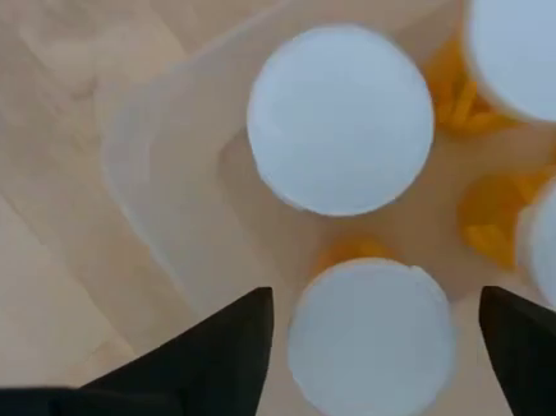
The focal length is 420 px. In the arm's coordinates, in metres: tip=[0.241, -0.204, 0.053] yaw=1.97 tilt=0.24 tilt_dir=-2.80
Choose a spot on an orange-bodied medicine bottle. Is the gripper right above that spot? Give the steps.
Orange-bodied medicine bottle: pixel (371, 337)
Spot straight below the gripper: (374, 302)
Gap right in the picture ~ -0.001 m
Gap up in the picture ~ -0.009 m
Picture right, in the arm's axes = (cos(yaw), sin(yaw)) = (cos(1.97), sin(1.97)) = (-0.389, 0.921)
Picture up, in the arm's axes = (-sin(yaw), cos(yaw)) = (-0.921, -0.389)
Move = gap right * picture right + gap up * picture up = -0.001 * (-0.389, 0.921) + (-0.009) * (-0.921, -0.389) = (0.009, 0.003) m
New position = tip + move = (0.241, -0.204) + (0.009, 0.003) = (0.250, -0.201) m
Length of the move = sqrt(0.009**2 + 0.003**2) = 0.009 m
Lined up (within 0.02 m)? 0.009 < 0.02, so yes
